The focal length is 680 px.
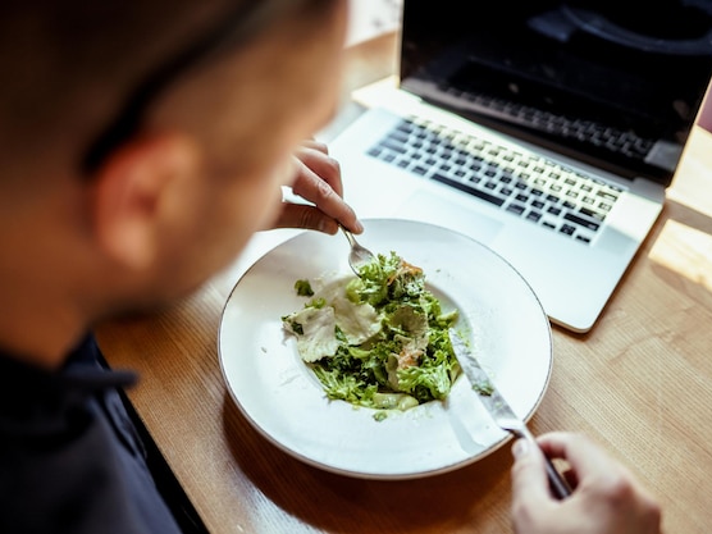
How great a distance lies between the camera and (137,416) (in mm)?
766

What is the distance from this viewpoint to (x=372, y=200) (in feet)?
3.40

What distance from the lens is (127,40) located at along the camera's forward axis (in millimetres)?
329

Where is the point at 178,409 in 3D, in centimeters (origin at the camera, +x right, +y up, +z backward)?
(-20, -16, -74)

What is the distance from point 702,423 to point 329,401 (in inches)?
16.2

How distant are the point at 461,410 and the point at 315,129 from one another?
359 mm

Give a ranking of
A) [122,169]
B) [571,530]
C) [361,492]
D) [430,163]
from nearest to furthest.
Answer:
[122,169], [571,530], [361,492], [430,163]

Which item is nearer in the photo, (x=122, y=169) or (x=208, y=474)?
(x=122, y=169)

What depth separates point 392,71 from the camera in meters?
1.34

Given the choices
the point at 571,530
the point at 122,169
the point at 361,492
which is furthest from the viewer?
the point at 361,492

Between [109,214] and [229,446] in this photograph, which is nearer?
[109,214]

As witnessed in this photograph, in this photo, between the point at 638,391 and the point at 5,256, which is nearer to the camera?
the point at 5,256

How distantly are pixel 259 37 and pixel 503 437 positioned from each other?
0.45 m

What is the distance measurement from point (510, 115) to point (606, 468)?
0.74 metres

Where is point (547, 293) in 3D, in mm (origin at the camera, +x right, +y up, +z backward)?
(249, -35, -883)

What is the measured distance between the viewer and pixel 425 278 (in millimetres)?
865

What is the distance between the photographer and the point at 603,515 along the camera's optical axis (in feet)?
1.77

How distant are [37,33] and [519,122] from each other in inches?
37.4

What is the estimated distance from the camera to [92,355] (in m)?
0.62

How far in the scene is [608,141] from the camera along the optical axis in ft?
3.54

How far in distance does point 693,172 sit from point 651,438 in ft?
1.86

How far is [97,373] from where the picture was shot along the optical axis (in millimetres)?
482

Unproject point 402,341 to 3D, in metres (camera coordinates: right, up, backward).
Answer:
(0.05, -0.09, -0.78)
